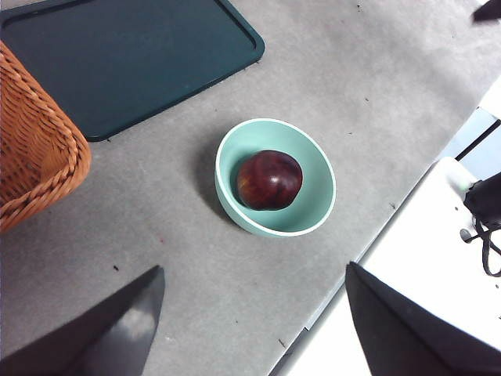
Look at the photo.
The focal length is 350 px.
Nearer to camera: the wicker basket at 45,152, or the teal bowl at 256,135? The wicker basket is in front.
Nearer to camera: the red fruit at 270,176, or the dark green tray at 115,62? The red fruit is in front.
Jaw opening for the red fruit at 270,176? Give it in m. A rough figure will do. Somewhere near 0.06 m.
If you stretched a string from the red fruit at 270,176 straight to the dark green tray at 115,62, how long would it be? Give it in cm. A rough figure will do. Just about 21 cm.
